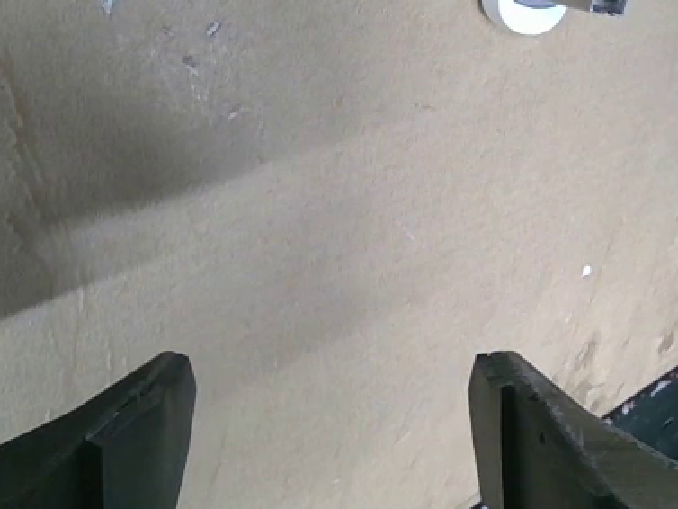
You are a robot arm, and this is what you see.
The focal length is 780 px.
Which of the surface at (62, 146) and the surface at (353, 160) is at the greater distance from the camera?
the surface at (353, 160)
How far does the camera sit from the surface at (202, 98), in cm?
16.4 cm
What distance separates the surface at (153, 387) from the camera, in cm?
12.2 cm
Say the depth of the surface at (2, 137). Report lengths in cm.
14.4 cm
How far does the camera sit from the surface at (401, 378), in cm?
25.1 cm
